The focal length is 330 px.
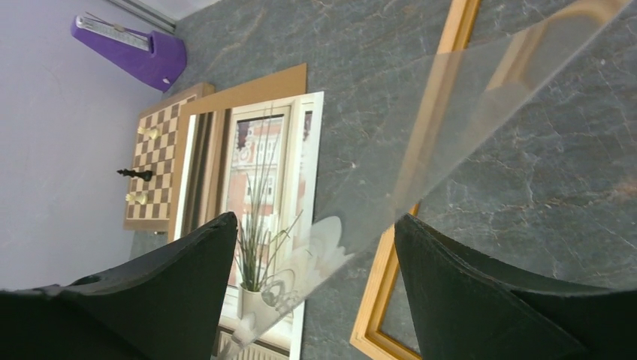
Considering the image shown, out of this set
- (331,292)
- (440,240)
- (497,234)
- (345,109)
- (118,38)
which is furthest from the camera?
(118,38)

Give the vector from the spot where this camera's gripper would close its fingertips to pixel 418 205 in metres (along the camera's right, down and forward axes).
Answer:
(0.108, 0.008, 0.191)

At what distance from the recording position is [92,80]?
0.727 meters

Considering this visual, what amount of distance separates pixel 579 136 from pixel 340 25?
0.318 meters

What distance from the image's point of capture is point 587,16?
0.899 feet

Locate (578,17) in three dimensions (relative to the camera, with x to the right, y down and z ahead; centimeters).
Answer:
(22.6, -14.1, 27.7)

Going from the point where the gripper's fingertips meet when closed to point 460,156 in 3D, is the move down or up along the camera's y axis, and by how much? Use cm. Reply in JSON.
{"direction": "up", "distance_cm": 4.2}

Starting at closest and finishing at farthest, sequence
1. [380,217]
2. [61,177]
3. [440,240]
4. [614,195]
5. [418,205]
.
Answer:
[440,240]
[614,195]
[418,205]
[380,217]
[61,177]

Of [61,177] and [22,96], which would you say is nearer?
[22,96]

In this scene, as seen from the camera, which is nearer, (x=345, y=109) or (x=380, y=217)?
(x=380, y=217)

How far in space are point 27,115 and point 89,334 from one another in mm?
820

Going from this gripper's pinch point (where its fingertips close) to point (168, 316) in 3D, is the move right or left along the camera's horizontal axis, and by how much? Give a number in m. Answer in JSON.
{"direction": "left", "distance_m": 0.037}

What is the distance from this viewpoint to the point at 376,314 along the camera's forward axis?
344 mm

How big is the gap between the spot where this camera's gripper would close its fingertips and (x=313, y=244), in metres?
0.276

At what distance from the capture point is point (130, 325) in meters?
0.066

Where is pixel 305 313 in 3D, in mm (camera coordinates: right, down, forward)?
(-15, 169, 411)

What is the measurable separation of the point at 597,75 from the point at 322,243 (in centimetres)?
31.4

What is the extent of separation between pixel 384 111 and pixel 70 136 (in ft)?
2.294

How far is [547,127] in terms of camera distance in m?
0.279

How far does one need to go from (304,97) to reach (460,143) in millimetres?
232

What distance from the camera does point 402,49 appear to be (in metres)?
0.382

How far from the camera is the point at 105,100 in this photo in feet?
2.460

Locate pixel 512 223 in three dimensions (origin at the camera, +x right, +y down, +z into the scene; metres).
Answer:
(0.173, 0.037, 0.284)

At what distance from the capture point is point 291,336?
0.414 metres

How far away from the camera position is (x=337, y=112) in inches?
16.93

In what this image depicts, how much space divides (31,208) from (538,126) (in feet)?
2.880

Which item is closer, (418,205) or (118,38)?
(418,205)
